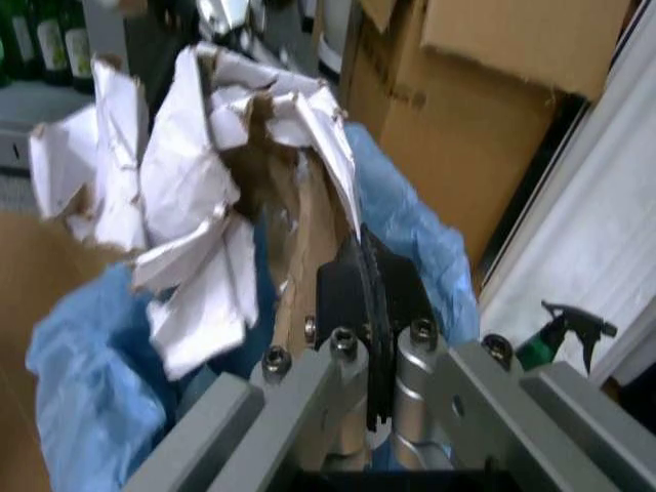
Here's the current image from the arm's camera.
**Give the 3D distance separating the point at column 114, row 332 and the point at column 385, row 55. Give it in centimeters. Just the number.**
61.2

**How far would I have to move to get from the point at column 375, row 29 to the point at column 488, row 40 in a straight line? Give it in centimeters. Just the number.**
26.0

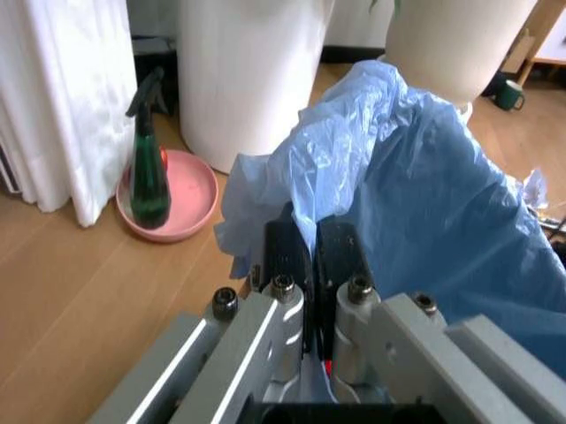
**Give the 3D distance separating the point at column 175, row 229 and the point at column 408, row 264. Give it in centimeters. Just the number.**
47.6

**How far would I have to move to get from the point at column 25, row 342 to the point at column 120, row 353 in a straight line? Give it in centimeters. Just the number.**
13.5

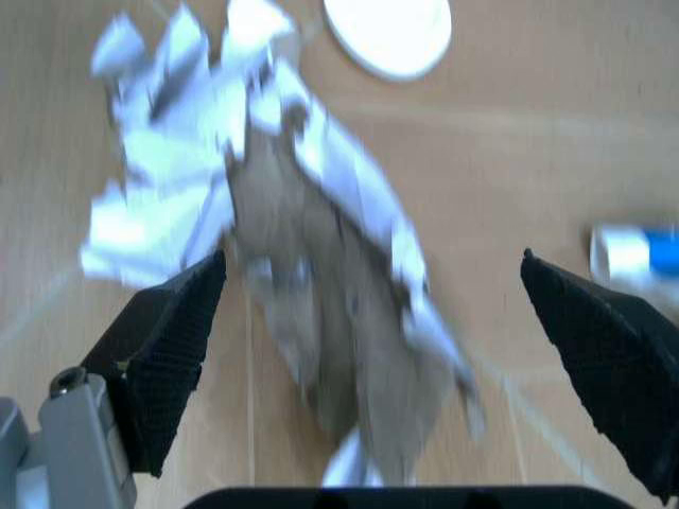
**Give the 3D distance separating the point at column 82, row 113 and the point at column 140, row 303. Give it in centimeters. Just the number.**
15.3

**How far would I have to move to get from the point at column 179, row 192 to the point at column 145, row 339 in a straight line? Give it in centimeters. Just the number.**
9.7

